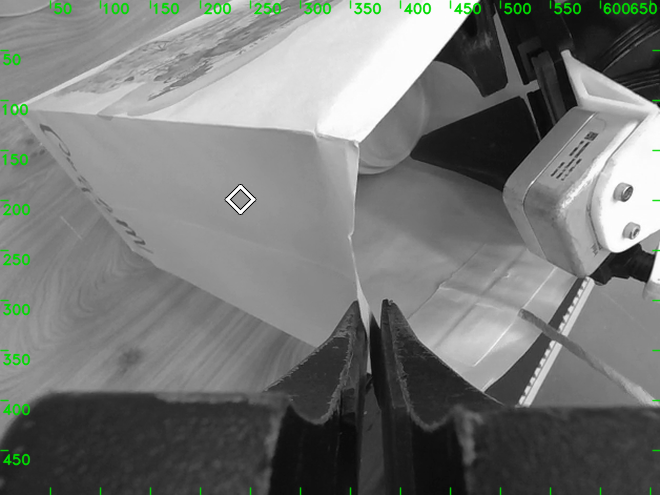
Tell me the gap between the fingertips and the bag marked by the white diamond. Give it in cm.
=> roughly 5.6 cm
